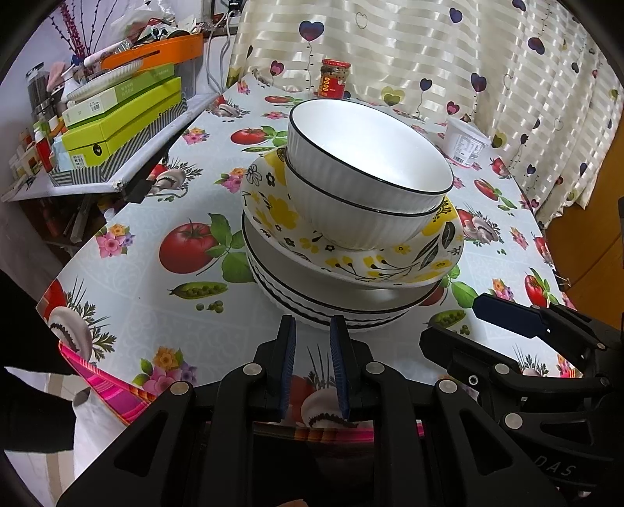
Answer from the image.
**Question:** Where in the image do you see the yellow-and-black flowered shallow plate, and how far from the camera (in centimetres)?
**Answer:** (355,266), 18cm

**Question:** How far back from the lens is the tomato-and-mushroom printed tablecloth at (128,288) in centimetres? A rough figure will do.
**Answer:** 19cm

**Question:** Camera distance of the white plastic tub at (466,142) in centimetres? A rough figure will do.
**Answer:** 39cm

